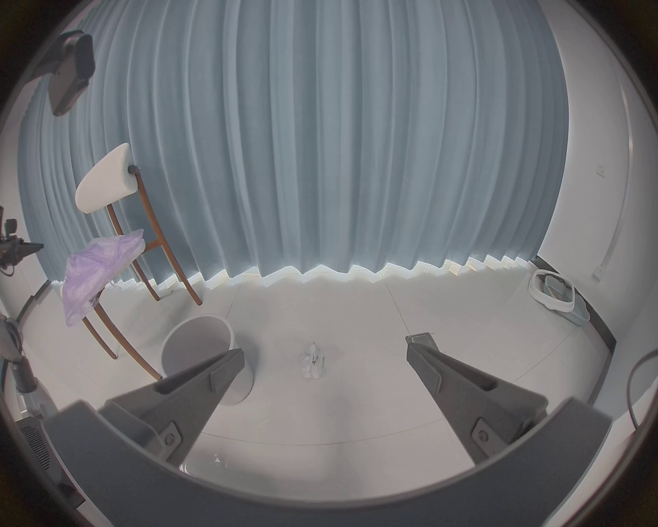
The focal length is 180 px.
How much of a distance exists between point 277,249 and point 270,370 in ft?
1.936

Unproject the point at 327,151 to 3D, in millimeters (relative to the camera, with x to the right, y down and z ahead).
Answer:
(-4, -476, 671)

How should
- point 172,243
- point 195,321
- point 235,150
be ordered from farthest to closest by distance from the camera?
1. point 172,243
2. point 235,150
3. point 195,321

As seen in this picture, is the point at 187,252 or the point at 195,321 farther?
the point at 187,252

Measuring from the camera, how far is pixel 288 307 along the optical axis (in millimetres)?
806

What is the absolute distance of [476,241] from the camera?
2.911 feet

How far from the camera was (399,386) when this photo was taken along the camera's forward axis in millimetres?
493

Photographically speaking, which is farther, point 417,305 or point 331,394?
point 417,305

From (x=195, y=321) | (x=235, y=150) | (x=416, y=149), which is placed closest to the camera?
(x=195, y=321)

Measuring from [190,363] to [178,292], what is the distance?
658mm

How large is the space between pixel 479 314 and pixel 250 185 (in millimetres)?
1233

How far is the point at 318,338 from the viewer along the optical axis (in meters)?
0.667

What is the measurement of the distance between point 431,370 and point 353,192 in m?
0.753

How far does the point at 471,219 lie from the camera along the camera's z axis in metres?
0.809

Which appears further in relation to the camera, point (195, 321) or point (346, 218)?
point (346, 218)

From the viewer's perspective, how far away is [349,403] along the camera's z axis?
18.12 inches

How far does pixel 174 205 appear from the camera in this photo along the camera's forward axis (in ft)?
2.106

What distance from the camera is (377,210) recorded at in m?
0.800

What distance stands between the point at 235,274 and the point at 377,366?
2.782ft

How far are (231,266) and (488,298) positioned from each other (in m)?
1.450

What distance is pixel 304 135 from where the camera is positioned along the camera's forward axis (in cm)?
60.9

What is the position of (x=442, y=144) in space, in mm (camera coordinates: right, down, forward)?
(514, -540, 619)

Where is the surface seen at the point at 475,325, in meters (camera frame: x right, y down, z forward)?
(0.683, 0.279, 0.655)
